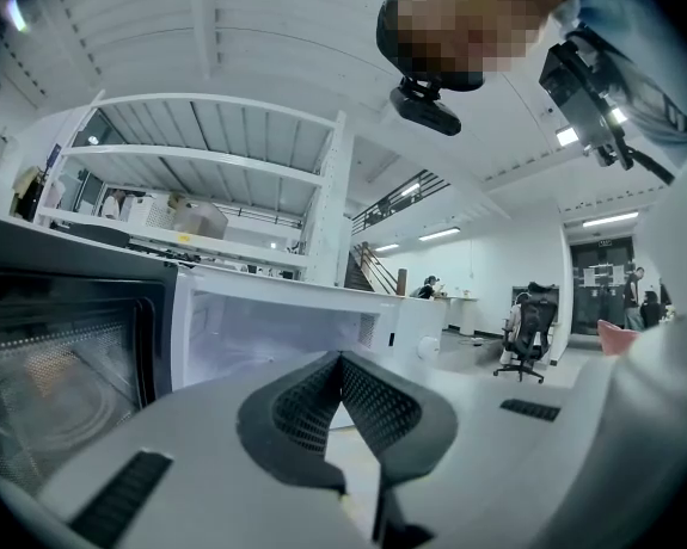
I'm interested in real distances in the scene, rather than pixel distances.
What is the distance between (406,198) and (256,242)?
4.827 meters

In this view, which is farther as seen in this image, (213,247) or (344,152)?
(344,152)

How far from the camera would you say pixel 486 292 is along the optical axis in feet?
10.433

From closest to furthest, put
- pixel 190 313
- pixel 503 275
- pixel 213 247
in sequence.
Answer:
pixel 190 313, pixel 213 247, pixel 503 275

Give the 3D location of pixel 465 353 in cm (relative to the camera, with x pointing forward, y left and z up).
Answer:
(197.1, -155.3, -102.7)

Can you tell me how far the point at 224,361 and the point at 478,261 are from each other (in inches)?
177.24

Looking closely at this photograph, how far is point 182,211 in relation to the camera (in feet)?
2.569

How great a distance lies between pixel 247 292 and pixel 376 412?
193mm

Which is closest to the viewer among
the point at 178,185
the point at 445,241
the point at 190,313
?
the point at 190,313

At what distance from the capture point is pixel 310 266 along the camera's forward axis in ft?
2.601

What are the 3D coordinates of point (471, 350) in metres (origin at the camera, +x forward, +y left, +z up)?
(2.114, -1.762, -1.062)

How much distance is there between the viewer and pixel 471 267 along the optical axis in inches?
140.80

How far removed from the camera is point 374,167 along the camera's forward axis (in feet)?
16.870

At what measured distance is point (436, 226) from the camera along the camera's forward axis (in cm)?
429.9

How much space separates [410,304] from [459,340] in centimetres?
320.3

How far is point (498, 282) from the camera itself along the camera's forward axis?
9.803 ft

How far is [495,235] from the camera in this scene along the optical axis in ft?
10.278

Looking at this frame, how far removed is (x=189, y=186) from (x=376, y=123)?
1.882 meters

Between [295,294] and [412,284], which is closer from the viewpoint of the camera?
[295,294]

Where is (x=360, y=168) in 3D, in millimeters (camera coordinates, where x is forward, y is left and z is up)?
(5381, -569, 3488)

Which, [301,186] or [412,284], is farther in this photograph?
[412,284]

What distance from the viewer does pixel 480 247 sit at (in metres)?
3.414

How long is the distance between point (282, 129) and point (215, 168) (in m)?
0.505
